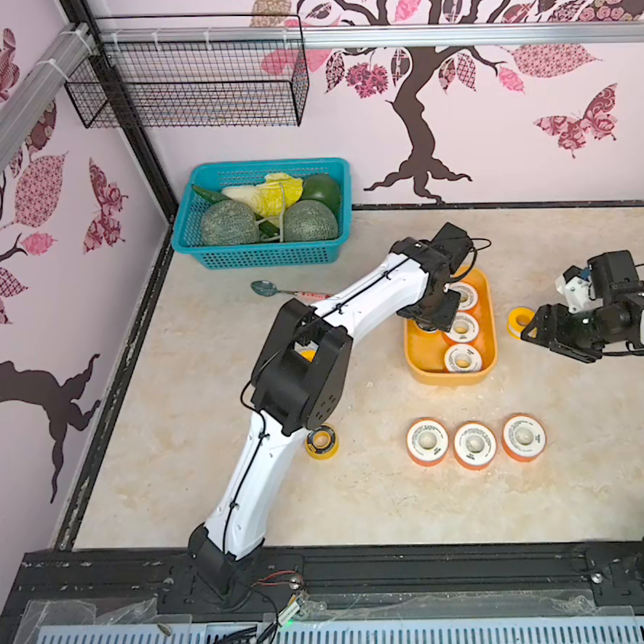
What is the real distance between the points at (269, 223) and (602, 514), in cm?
83.2
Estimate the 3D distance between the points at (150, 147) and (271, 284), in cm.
40.0
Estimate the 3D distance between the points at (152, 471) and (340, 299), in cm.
51.4
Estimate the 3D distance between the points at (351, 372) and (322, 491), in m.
0.209
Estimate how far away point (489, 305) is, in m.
0.987
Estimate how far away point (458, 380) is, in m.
0.941
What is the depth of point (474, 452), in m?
0.855
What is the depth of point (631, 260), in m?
0.757
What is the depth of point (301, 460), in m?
0.874
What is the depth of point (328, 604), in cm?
73.8
